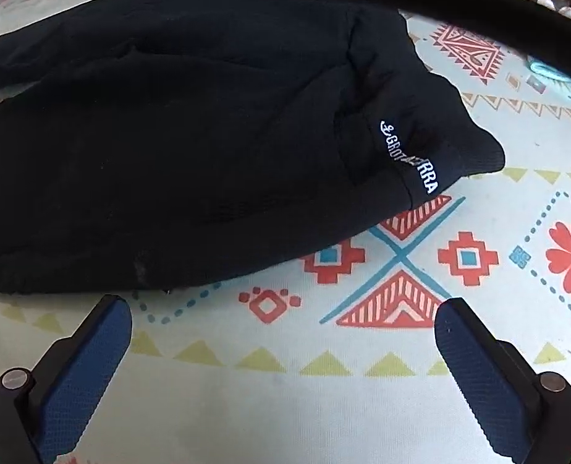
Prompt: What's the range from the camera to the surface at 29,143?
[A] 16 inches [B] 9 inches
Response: B

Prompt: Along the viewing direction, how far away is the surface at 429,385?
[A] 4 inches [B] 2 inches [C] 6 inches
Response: C

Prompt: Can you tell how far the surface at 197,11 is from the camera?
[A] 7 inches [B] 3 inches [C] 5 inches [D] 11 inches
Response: D

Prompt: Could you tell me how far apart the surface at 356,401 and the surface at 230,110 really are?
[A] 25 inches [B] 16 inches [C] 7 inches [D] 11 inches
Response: C

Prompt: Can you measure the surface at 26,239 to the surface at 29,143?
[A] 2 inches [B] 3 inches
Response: B

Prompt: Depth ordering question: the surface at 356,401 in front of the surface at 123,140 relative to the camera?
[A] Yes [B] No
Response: A

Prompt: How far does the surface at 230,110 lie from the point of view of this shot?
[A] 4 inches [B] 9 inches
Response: B

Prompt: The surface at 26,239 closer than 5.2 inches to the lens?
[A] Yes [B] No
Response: B

